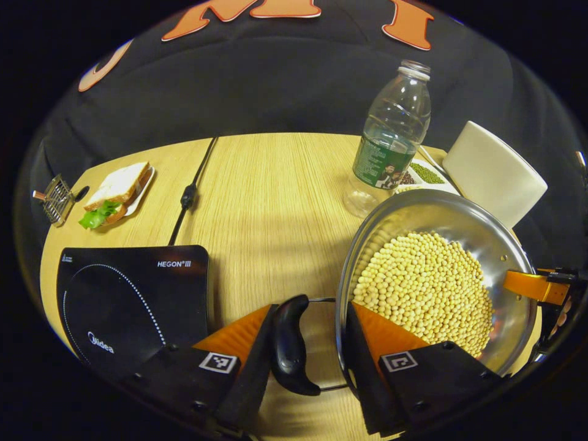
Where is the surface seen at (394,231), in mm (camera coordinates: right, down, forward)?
(109, 13, 193)

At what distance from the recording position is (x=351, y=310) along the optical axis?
123mm

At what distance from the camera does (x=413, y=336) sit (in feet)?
0.263

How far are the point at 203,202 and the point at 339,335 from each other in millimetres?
243

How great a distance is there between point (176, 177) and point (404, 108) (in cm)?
34.1

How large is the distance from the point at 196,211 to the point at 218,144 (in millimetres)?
198

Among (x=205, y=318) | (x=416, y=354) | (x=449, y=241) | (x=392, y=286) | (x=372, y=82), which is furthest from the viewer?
(x=372, y=82)

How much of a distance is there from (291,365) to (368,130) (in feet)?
0.752

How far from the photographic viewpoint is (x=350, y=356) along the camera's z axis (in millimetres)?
83

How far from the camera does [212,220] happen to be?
23.3 centimetres

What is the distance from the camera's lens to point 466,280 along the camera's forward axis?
0.533 feet

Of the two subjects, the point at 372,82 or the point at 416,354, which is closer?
the point at 416,354

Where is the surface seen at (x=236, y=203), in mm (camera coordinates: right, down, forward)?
(-77, -26, 253)

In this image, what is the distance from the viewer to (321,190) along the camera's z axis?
0.274 metres

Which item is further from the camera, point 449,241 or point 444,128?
point 444,128

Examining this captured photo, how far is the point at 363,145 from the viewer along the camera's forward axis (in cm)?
18.4

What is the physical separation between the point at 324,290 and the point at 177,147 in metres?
0.433

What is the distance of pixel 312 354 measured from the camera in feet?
0.459

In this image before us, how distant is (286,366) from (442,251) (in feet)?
0.744

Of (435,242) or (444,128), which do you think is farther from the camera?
(444,128)

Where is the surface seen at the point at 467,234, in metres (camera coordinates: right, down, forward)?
(0.233, 0.022, 0.187)

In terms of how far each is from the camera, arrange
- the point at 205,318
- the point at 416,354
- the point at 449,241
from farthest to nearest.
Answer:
the point at 449,241 > the point at 205,318 > the point at 416,354

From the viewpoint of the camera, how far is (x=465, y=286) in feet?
0.514
